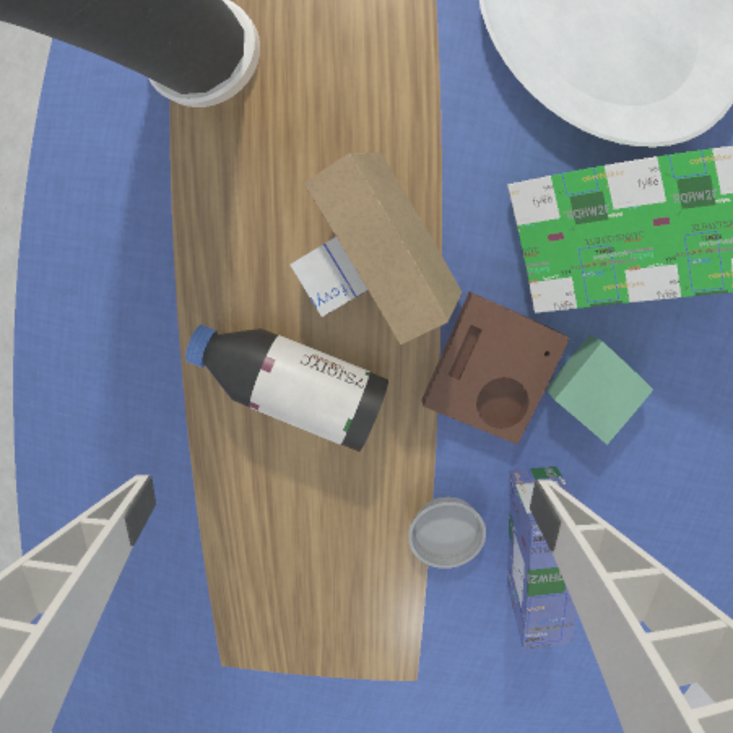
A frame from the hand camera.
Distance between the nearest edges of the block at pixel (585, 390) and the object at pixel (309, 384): 5 inches
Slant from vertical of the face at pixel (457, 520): 90 deg
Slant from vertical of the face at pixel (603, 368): 90 deg
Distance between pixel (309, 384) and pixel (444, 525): 7 inches
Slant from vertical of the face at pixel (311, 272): 90 deg
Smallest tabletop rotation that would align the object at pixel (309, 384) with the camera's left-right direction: 22 deg
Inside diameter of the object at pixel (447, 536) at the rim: 2 inches
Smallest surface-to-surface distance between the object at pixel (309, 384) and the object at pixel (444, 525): 3 inches
